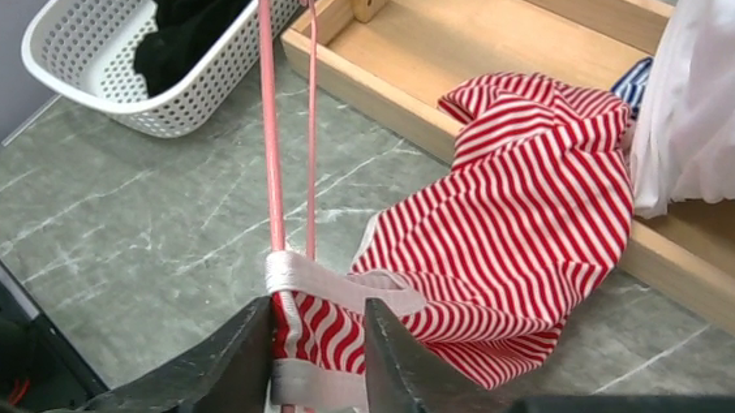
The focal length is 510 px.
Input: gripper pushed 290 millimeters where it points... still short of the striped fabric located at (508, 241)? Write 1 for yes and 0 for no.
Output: 0
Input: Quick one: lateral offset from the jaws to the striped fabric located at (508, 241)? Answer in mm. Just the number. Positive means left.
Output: -144
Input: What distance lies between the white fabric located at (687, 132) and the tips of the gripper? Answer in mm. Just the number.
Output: 306
